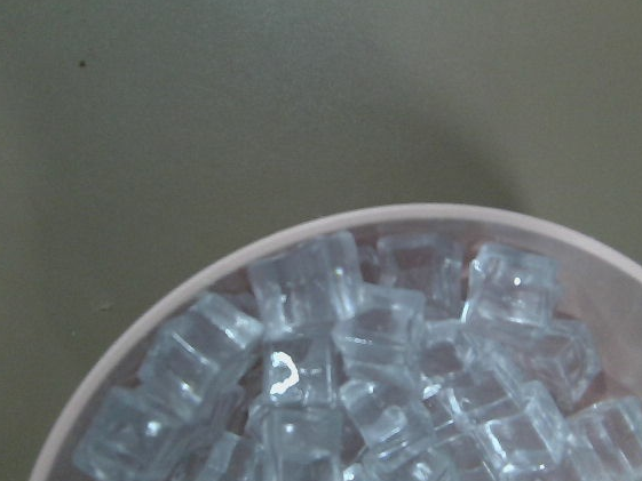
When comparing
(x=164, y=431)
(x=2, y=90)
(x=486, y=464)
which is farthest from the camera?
(x=2, y=90)

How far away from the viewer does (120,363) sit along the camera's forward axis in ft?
0.40

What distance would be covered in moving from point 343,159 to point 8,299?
146 mm

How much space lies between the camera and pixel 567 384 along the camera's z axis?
0.18m

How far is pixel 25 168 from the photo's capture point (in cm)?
21.0

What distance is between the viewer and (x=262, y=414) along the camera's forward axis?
0.529ft

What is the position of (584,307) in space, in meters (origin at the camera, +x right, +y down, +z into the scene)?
(0.082, 0.021, 0.162)

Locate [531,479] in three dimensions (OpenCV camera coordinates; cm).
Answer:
(7.1, 8.1, 17.6)

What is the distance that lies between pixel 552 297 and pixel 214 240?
13.0 centimetres

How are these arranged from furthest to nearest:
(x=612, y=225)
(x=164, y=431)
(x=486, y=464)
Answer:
(x=612, y=225), (x=486, y=464), (x=164, y=431)

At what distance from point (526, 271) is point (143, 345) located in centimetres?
10.6

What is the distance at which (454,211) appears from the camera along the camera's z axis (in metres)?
0.12

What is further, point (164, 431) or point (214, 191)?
point (214, 191)

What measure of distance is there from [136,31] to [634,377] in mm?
218

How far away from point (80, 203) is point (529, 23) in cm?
19.7

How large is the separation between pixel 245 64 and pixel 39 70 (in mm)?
78

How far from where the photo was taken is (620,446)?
6.84 inches

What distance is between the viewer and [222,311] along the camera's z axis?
0.14 metres

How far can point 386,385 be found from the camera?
0.16m

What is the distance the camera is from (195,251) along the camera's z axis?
218mm

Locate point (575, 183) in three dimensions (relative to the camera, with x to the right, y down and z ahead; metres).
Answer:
(0.110, -0.025, 0.226)

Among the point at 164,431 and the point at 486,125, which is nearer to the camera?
the point at 164,431
